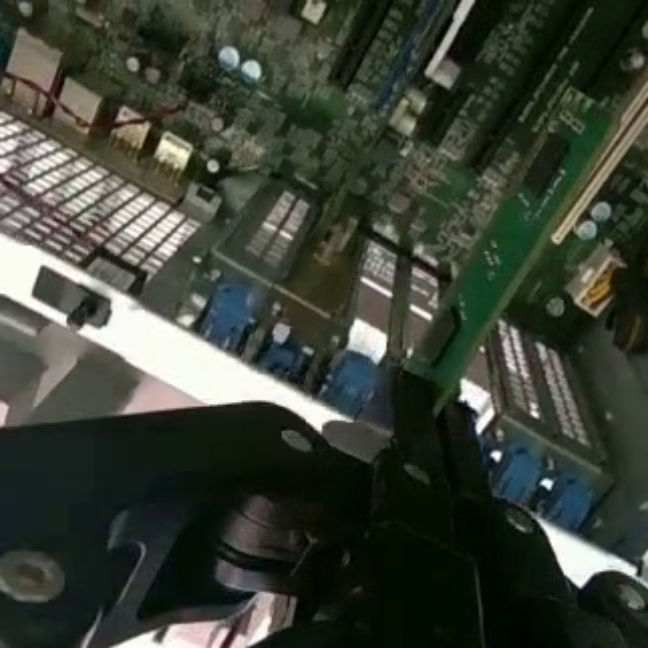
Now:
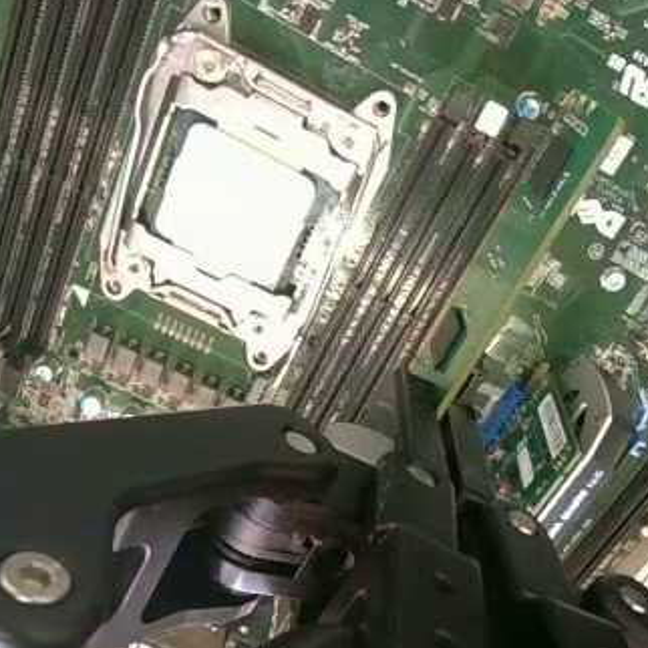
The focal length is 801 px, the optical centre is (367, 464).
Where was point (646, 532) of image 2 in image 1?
[634, 64]
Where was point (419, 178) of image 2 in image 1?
out of view
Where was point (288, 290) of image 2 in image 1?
out of view
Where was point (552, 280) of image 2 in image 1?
out of view
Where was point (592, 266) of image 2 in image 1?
out of view
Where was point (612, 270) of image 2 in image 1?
out of view
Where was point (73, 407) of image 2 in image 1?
out of view
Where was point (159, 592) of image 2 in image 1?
on the gripper
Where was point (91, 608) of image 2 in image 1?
on the gripper
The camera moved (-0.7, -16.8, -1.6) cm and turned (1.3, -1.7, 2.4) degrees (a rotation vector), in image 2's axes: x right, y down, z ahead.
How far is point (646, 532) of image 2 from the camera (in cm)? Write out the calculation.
In image 1: (634, 64)
Lens distortion: small
Corrected for the turn = (634, 64) rotated by (-1.3, 1.7, -2.4) degrees = (641, 71)
Disparity in y = 71 − 532 = -461 px
Pixels from centre = 71 − 464 = -393 px
Depth = (focal length × move down − pixels from centre × move ahead) ÷ disparity = (801 × (-16.8) − (-393) × (-1.6)) ÷ (-461) = (-13456.8 − 628.8) ÷ (-461) = -14085.6 ÷ (-461) = 30.6 cm
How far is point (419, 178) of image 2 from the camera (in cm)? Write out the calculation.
In image 1: out of view, so can't triangulate
Estimated depth ≈ 25.0 cm
